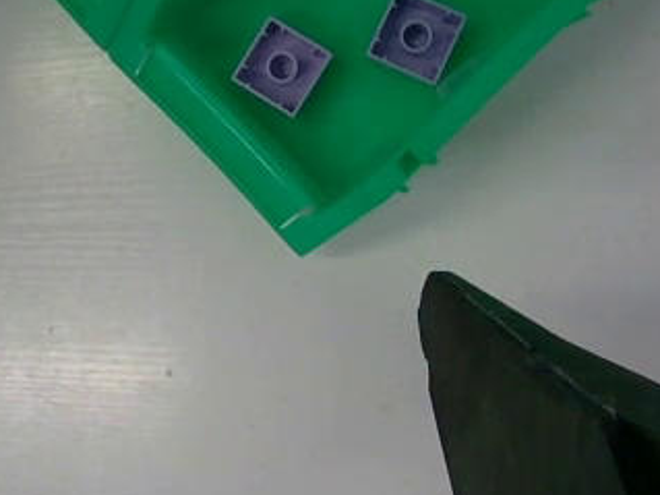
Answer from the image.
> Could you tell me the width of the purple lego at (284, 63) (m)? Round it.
Probably around 0.03 metres.
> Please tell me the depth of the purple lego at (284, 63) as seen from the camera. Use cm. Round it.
Maybe 35 centimetres.
